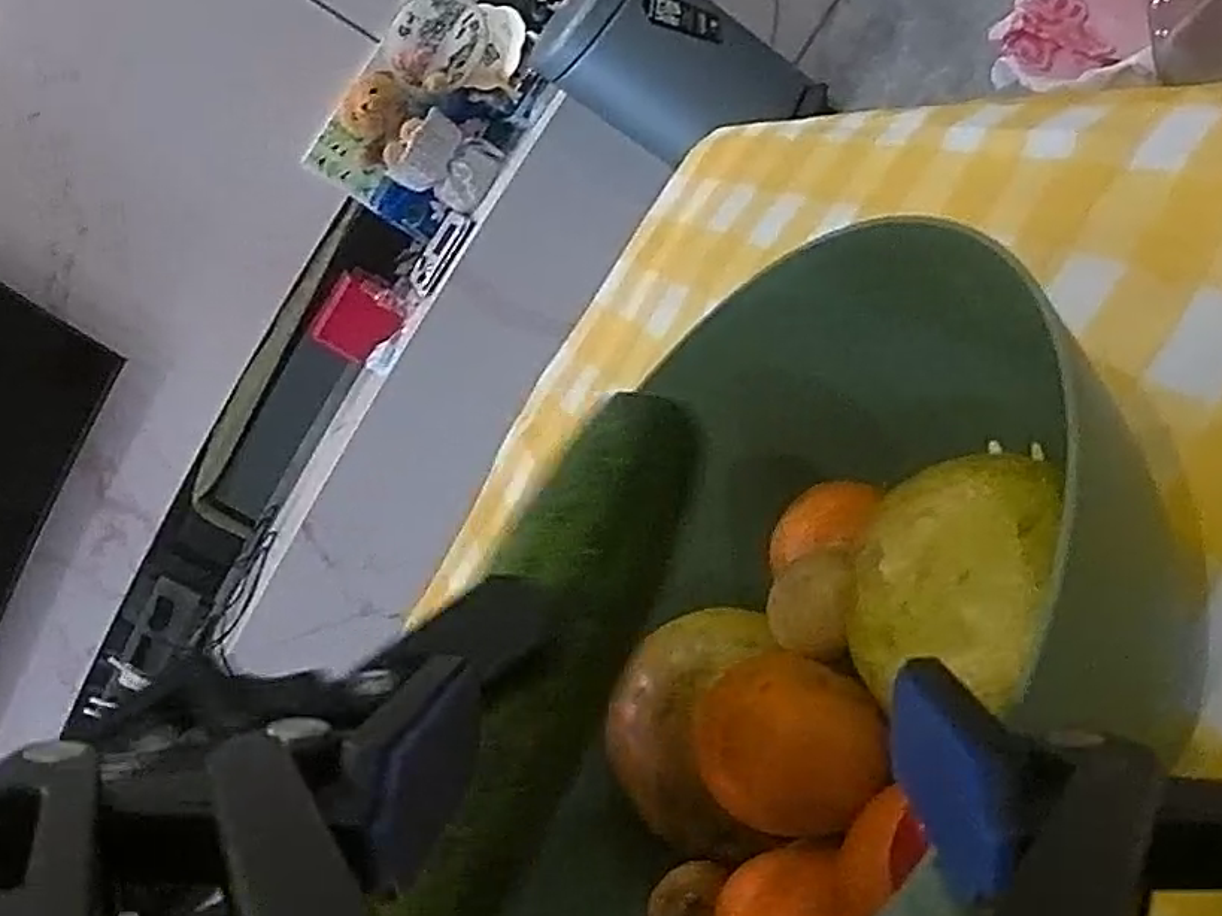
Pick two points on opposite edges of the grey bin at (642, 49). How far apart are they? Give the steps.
Actual size ~ 22.9 cm
Edge pixels: (631, 138), (726, 14)
Size in pixels = sqrt((726 - 631)**2 + (138 - 14)**2) = 156 px
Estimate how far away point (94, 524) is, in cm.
179.9
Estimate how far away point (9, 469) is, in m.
1.66
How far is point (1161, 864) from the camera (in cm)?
8.4
